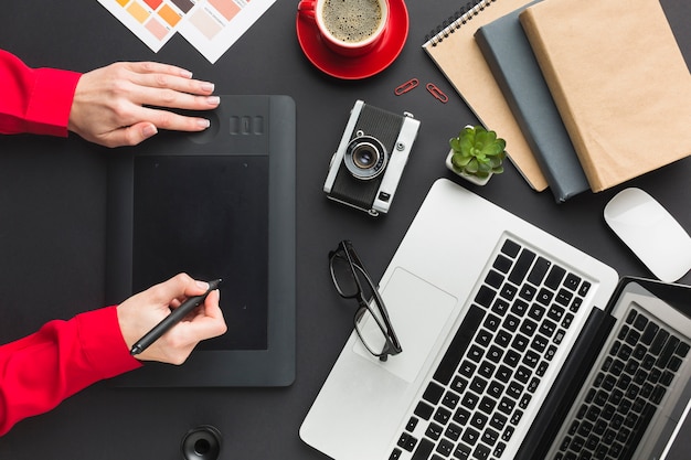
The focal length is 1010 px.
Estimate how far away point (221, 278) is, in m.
1.12
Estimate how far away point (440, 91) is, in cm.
116.2
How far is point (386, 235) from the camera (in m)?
1.15
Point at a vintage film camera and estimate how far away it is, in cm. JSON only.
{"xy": [371, 158], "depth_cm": 111.9}
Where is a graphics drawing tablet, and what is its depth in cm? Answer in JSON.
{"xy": [214, 237], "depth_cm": 112.9}
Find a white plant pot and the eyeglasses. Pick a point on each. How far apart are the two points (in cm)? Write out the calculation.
White plant pot: at (464, 174), depth ≈ 112.2 cm
Eyeglasses: at (365, 299), depth ≈ 113.0 cm
Offset across the image ≈ 17.7 cm
Depth offset = 113.0 - 112.2 = 0.8 cm
Straight-line distance = sqrt(offset across the image^2 + depth offset^2) = sqrt(17.7^2 + 0.8^2) = 17.7 cm
